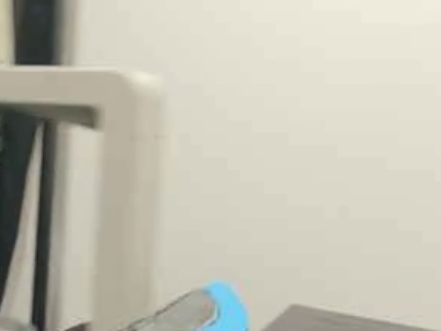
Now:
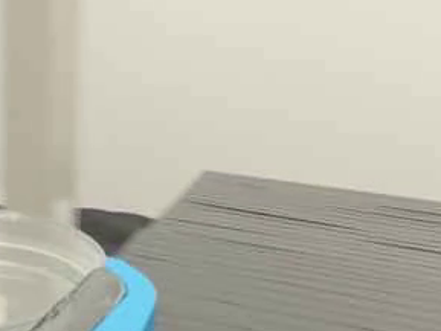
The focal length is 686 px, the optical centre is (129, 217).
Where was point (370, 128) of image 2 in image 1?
out of view
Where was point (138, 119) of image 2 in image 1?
[232, 251]
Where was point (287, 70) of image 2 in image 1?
[378, 210]
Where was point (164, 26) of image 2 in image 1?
[258, 167]
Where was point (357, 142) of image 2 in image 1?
out of view
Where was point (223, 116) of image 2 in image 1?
[315, 251]
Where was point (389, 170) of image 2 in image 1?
out of view
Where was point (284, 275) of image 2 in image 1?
out of view
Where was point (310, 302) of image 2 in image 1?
out of view
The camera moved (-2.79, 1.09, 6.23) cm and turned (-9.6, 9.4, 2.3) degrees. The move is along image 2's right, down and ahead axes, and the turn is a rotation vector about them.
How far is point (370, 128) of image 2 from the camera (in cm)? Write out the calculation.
Match in image 1: out of view, so can't triangulate
Estimated depth ≈ 86.1 cm
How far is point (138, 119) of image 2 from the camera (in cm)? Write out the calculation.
Match in image 1: (232, 251)
Lens distortion: small
Without the rotation = (232, 251) rotated by (9.6, -9.4, -2.3) degrees = (118, 134)
Shift in x = 118 − 138 = -20 px
Pixels from centre = 118 − 129 = -11 px
Depth = (focal length × move right − pixels from centre × move ahead) / shift = (686 × (-2.79) − (-11) × 6.23) / (-20) = (-1913.94 − (-68.53)) / (-20) = -1845.41 / (-20) = 92.3 cm
